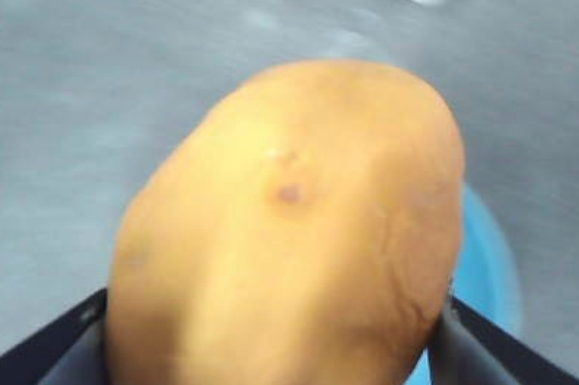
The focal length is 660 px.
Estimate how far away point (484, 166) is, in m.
0.293
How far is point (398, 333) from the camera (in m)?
0.103
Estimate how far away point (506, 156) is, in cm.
29.4
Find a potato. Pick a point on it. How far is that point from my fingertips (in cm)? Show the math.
Where the fingertips would meet: pixel (270, 306), depth ≈ 13.4 cm
Potato: pixel (286, 248), depth ≈ 9.6 cm
Ahead = object depth - fingertip depth = 9.6 - 13.4 = -3.8 cm
Right of the fingertips ≈ 0.2 cm
Down from the fingertips ≈ -1.6 cm
Straight-line distance = √(ahead² + right² + down²) = √((-3.8)² + 0.2² + (-1.6)²) = 4.1 cm
